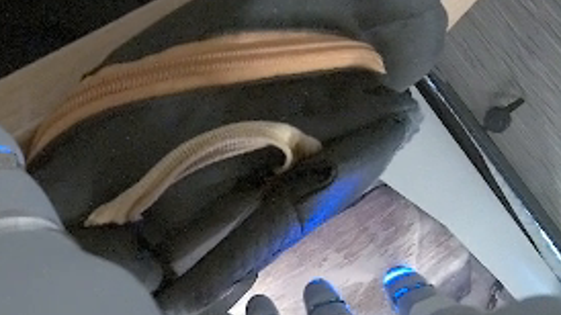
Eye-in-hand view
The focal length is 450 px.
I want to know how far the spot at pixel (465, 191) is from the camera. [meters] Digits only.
2.100

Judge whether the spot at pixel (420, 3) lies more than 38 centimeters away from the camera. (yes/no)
no

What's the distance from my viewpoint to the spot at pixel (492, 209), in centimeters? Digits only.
211.0

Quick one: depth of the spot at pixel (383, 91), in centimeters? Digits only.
22.7

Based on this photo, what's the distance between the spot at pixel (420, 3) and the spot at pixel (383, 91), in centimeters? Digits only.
4.1

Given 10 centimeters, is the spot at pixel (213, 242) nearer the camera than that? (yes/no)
no

